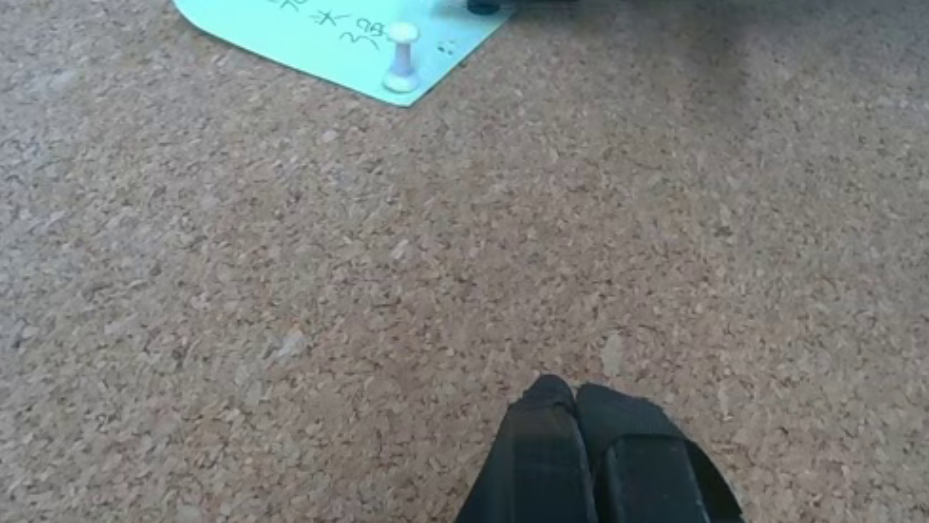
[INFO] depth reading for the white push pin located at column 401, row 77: 157 mm.
